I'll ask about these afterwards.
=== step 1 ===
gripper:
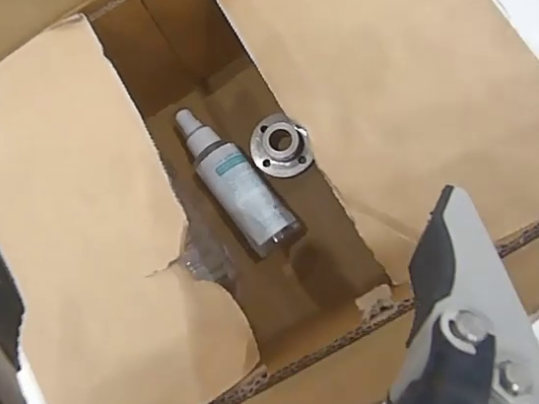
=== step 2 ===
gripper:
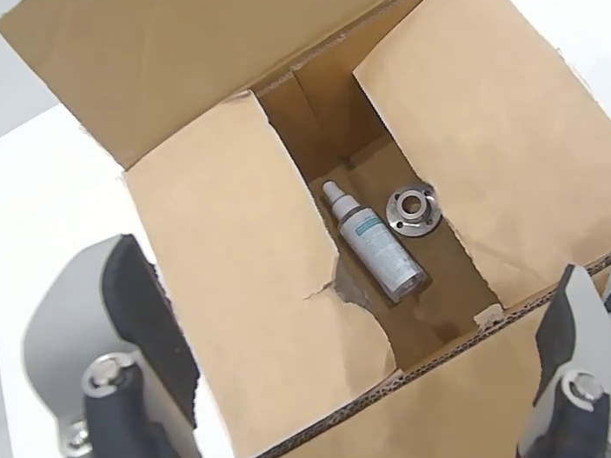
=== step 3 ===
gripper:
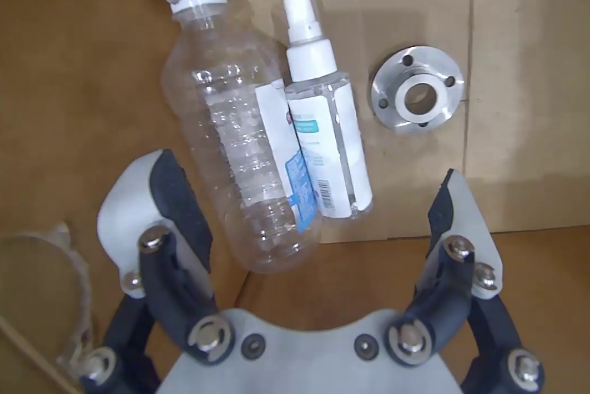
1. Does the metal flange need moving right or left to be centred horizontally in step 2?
left
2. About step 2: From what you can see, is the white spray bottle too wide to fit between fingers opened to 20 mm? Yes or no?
yes
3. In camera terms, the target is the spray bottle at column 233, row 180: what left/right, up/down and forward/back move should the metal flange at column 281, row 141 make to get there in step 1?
42 mm left, 32 mm down, 23 mm back
